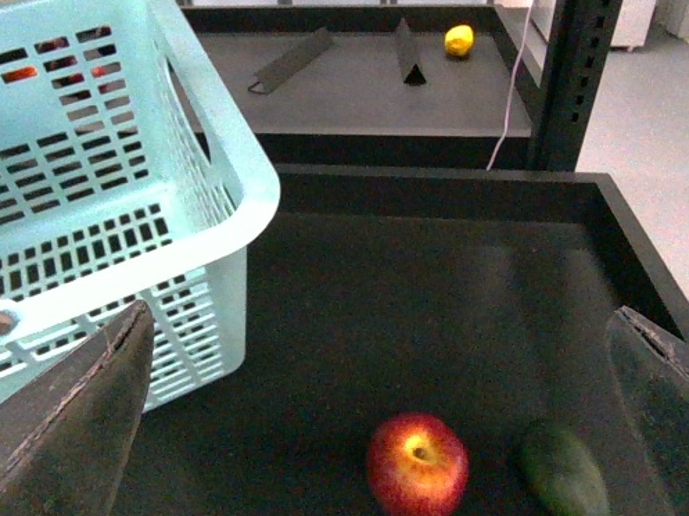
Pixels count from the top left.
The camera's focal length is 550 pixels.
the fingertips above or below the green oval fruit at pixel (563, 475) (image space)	above
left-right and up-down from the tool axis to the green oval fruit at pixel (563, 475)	6.7 in to the right, 13.1 in down
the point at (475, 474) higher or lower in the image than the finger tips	lower
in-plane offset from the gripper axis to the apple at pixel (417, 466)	2.2 in to the right, 12.4 in down
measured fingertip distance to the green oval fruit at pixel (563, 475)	16.5 in
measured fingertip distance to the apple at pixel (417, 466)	14.5 in
